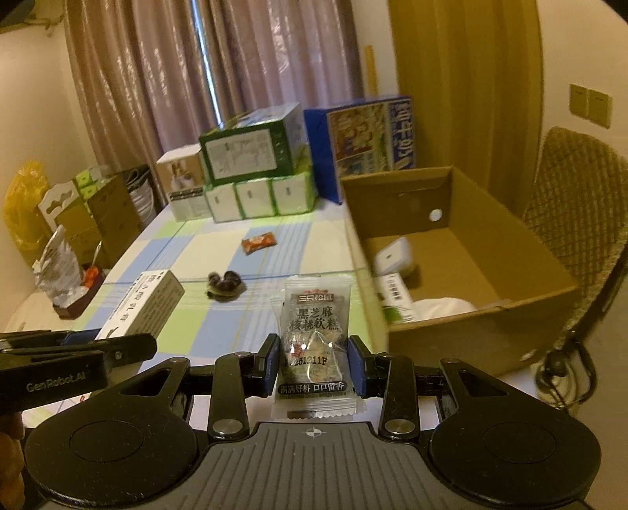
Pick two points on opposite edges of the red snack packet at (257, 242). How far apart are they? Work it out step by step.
True span ≈ 6.8 cm
Edge pixels: (242, 248), (274, 236)
Span in pixels = √((274 - 242)² + (248 - 236)²) = 34 px
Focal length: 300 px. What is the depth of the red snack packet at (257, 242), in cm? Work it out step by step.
Depth = focal length × true span / span in pixels = 300 × 6.8 / 34 = 60.0 cm
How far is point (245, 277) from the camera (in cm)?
52.1
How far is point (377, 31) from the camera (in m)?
0.695
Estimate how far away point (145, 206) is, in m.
1.530
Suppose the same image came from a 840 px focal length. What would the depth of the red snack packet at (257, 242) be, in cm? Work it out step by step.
Depth = focal length × true span / span in pixels = 840 × 6.8 / 34 = 168.0 cm
